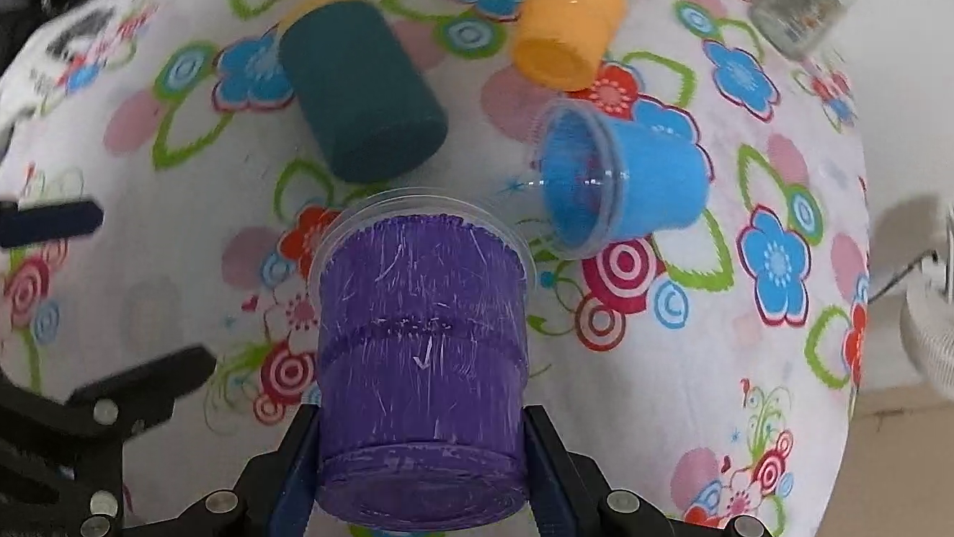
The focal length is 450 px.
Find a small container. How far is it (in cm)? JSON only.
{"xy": [418, 280], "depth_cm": 10.8}
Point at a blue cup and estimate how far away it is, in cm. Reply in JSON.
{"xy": [614, 179], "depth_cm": 16.2}
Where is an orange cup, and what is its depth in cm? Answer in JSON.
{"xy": [574, 7], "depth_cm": 20.5}
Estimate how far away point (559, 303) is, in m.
0.222
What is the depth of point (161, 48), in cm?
26.7
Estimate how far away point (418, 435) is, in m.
0.087
